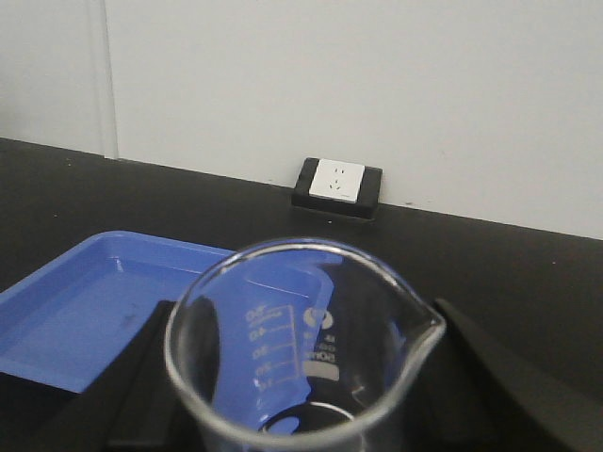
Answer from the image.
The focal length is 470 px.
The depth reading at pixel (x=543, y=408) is 70 millimeters.
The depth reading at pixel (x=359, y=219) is 807 millimeters.
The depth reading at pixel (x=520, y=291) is 624 millimeters.
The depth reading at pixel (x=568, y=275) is 674 millimeters.
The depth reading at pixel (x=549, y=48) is 729 millimeters.
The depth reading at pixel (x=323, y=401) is 117 millimeters.
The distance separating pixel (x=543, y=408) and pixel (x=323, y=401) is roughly 59 millimeters.
